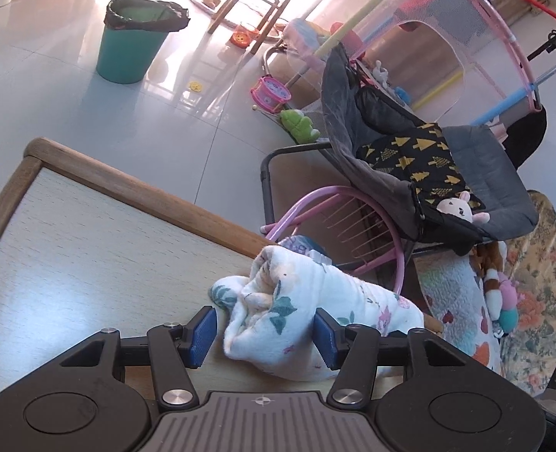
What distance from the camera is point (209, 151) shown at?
0.867m

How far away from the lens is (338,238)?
0.919 meters

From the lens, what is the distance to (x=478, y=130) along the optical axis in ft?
2.946

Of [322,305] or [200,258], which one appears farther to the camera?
[200,258]

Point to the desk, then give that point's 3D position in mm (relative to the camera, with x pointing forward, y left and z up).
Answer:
(75, 247), at (126, 107, -10)

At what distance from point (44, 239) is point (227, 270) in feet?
0.375

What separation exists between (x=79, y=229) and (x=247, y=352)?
0.112 m

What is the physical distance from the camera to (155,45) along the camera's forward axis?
0.716 meters

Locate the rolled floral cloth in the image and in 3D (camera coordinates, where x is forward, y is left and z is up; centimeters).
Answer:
(298, 317), at (12.8, -1.0, -4.2)

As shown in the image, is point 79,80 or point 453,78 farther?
point 453,78

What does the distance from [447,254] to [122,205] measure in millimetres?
1017

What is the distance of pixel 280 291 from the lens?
0.129 m

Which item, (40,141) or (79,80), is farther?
(79,80)

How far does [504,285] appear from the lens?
86.5cm

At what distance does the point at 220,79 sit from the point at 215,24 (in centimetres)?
51.4

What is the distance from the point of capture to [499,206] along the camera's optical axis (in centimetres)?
77.6

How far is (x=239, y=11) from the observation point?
59.63 inches

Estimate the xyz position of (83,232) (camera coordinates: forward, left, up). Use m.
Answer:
(0.132, 0.106, -0.002)

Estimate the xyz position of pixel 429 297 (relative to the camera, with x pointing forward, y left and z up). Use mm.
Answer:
(894, -536, -241)
